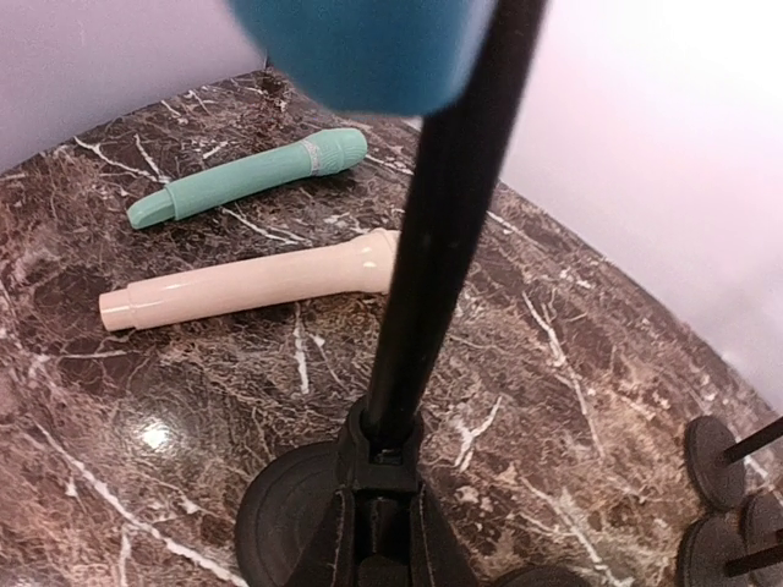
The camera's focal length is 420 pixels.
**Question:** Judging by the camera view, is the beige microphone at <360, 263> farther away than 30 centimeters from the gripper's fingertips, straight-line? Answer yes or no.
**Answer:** no

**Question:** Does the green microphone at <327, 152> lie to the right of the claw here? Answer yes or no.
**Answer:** no

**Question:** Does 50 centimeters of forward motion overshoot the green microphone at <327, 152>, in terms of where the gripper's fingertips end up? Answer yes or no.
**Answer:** yes

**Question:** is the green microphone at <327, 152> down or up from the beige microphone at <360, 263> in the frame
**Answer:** up

